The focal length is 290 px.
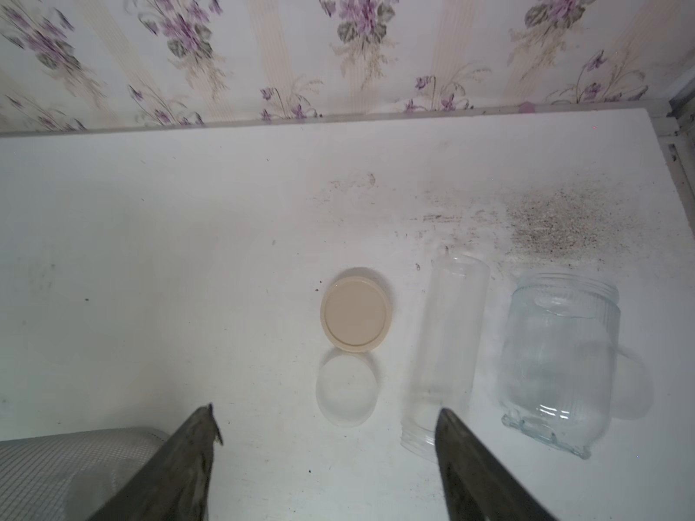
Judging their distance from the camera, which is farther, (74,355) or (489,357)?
(74,355)

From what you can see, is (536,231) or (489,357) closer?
(489,357)

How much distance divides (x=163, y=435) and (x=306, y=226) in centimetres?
28.1

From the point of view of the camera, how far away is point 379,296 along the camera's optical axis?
1.126 ft

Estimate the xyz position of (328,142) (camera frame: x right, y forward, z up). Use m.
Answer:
(-0.030, 0.433, 0.164)

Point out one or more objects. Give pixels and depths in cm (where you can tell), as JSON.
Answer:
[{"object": "ribbed jar", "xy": [557, 361]}, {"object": "tall jar", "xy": [451, 352], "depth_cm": 32.8}, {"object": "tan lid", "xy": [355, 314], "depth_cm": 33.9}, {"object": "white lid", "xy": [347, 390], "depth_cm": 31.5}]

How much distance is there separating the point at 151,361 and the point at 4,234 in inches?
13.52

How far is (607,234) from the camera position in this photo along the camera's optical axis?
0.366 m

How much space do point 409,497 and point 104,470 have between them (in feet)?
0.872

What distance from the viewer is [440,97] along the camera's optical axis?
1.492 ft

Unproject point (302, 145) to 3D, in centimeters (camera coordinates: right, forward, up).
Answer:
(-6.8, 43.4, 16.2)

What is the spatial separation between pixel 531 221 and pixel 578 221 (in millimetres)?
52

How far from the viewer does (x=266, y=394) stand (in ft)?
1.059

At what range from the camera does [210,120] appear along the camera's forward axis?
0.493 metres

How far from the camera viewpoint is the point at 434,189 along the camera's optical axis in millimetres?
397

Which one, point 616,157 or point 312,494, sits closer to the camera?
point 312,494

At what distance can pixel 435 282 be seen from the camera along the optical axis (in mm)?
355

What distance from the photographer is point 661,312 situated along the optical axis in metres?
0.334
